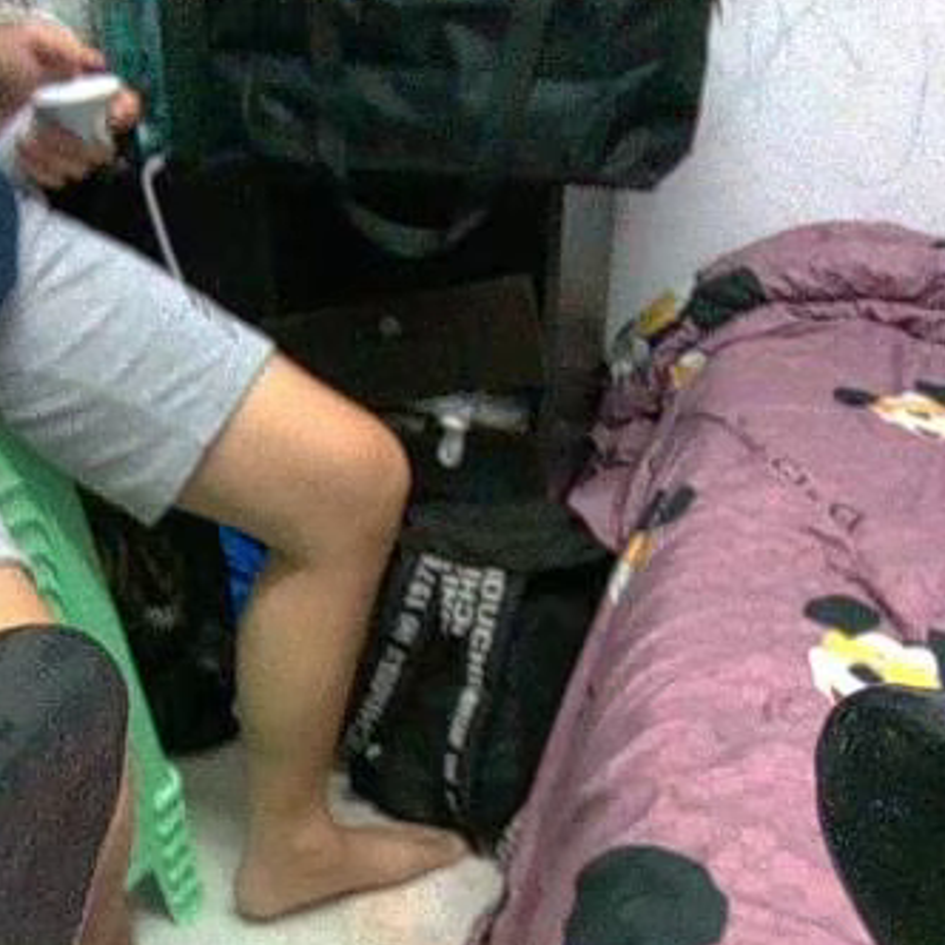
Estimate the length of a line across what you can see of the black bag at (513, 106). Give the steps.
Physical size ≈ 44.4 cm
Endpoints: (212, 106), (698, 106)
Size in pixels = 698 − 212 = 486 px
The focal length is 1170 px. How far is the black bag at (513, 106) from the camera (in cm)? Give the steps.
Depth = focal length × physical size ÷ size in pixels = 1170 × 44.4 ÷ 486 = 106.9 cm
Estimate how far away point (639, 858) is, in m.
0.65
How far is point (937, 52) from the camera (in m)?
1.26
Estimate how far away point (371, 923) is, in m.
1.17
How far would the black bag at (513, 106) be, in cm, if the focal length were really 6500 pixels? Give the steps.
Depth = focal length × physical size ÷ size in pixels = 6500 × 44.4 ÷ 486 = 593.8 cm
